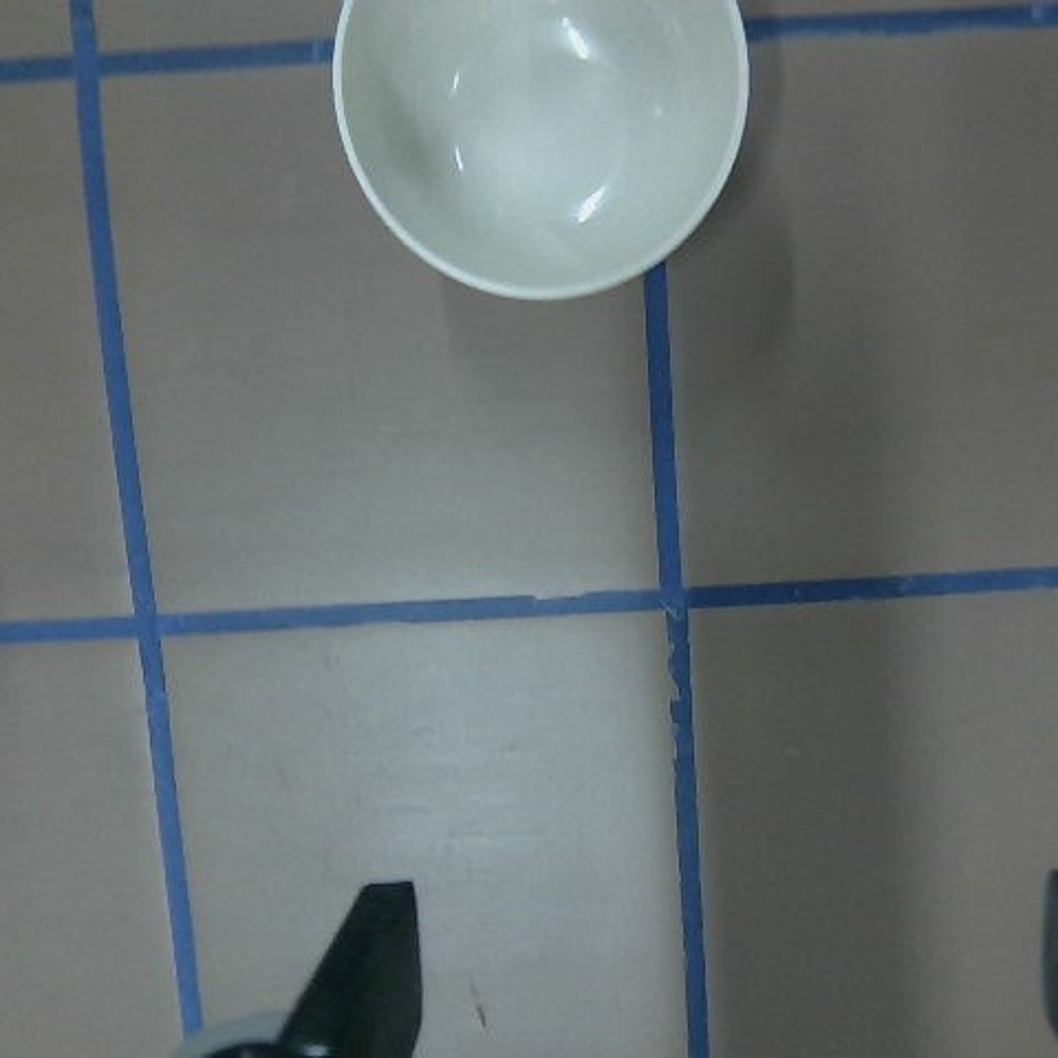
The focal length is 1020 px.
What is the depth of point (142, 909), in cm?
48.0
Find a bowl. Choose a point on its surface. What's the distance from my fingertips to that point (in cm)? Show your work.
Where the fingertips would meet: at (724, 899), depth ≈ 16.0 cm
Bowl: at (543, 144), depth ≈ 43.8 cm
Ahead = object depth − fingertip depth = 43.8 − 16.0 = 27.8 cm
Right of the fingertips ≈ -5.6 cm
Down from the fingertips ≈ -22.4 cm
Straight-line distance = √(ahead² + right² + down²) = √(27.8² + (-5.6)² + (-22.4)²) = 36.1 cm
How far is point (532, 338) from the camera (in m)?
0.450
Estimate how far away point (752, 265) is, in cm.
44.5
